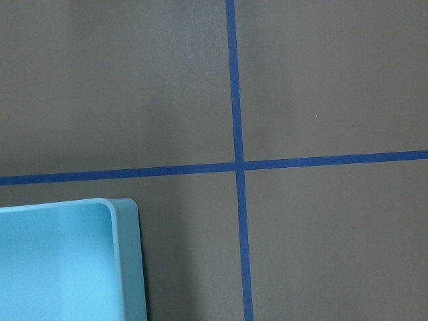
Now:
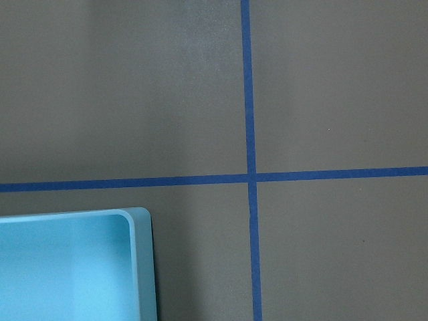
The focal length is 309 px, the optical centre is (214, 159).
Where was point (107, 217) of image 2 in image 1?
[91, 207]
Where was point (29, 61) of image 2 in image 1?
[11, 53]
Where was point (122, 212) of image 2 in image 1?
[104, 201]
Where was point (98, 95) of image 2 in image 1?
[82, 86]
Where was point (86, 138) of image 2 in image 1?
[71, 130]
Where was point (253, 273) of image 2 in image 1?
[243, 262]
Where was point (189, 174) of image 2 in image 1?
[176, 164]
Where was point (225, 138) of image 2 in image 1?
[212, 127]
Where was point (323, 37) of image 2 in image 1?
[309, 22]
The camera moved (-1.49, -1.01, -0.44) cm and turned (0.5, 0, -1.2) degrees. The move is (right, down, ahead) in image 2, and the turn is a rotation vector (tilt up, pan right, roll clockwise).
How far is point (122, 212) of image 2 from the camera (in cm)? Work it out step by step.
In image 1: (104, 201)
Lens distortion: small
Corrected for the turn = (104, 201) rotated by (-0.5, 0, 1.2) degrees = (103, 201)
Disparity in x = 103 - 122 = -19 px
Pixels from centre = 103 - 214 = -111 px
Depth = (focal length * move right - pixels from centre * move ahead) / disparity = (309 * (-1.49) - (-111) * (-0.44)) / (-19) = (-460.41 - 48.84) / (-19) = -509.25 / (-19) = 26.8 cm
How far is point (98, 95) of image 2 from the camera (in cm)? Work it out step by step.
In image 1: (82, 86)
Lens distortion: small
Corrected for the turn = (82, 86) rotated by (-0.5, 0, 1.2) degrees = (84, 86)
Disparity in x = 84 - 98 = -14 px
Pixels from centre = 84 - 214 = -130 px
Depth = (focal length * move right - pixels from centre * move ahead) / disparity = (309 * (-1.49) - (-130) * (-0.44)) / (-14) = (-460.41 - 57.2) / (-14) = -517.61 / (-14) = 37.0 cm
